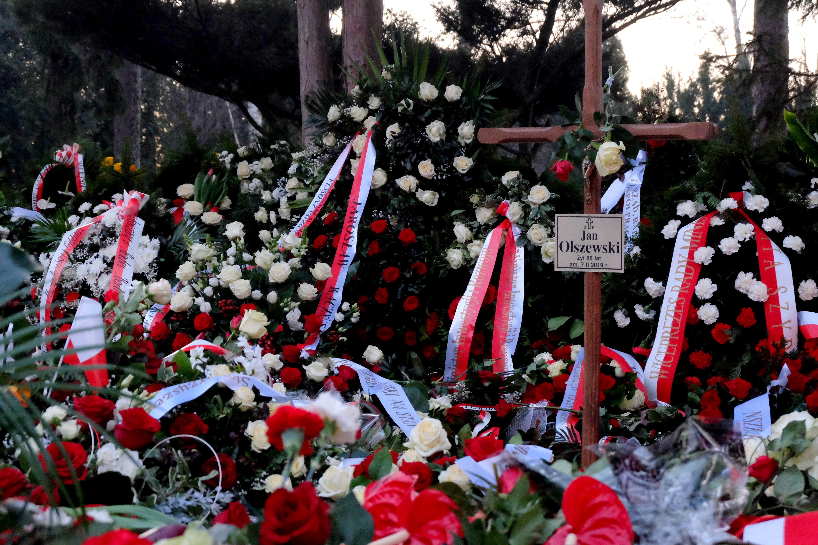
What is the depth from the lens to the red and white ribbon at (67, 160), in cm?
315.2
